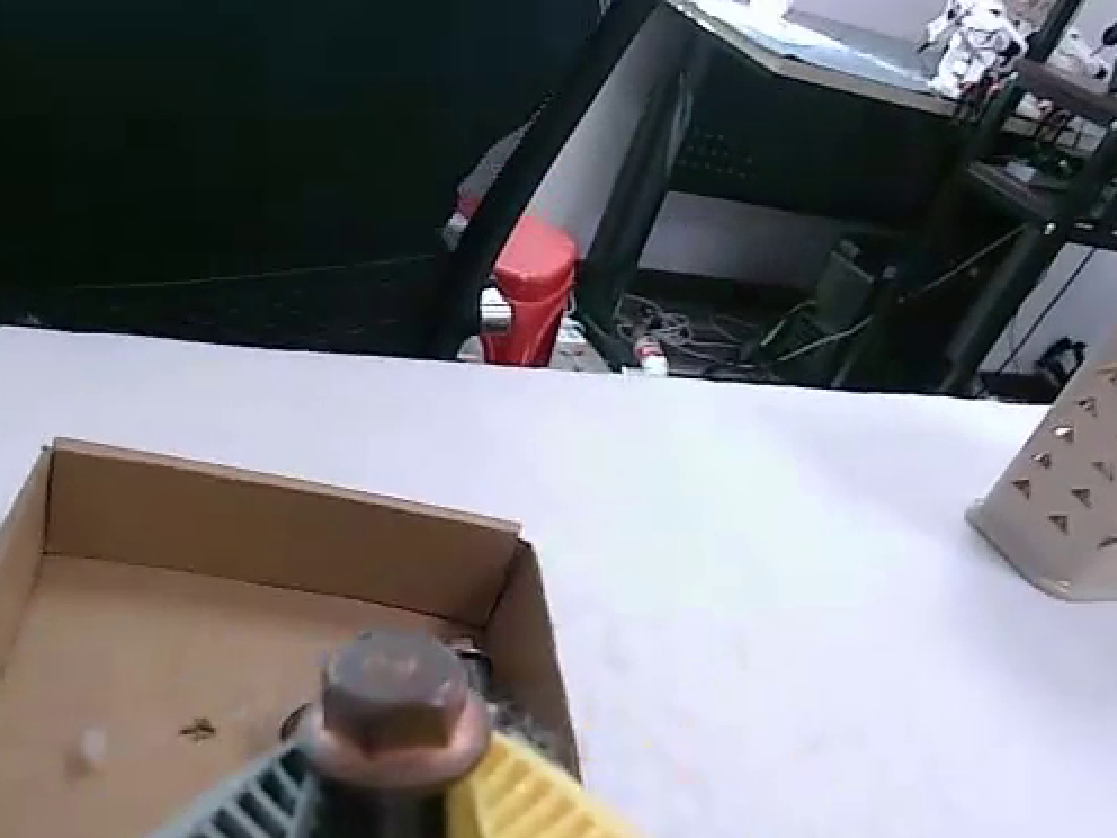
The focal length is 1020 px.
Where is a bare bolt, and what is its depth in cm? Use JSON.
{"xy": [397, 688], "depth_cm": 11.2}
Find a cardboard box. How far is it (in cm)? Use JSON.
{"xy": [161, 602], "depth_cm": 34.9}
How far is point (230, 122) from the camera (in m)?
0.588
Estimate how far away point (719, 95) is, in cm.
193.2
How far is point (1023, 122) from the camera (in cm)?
179.4
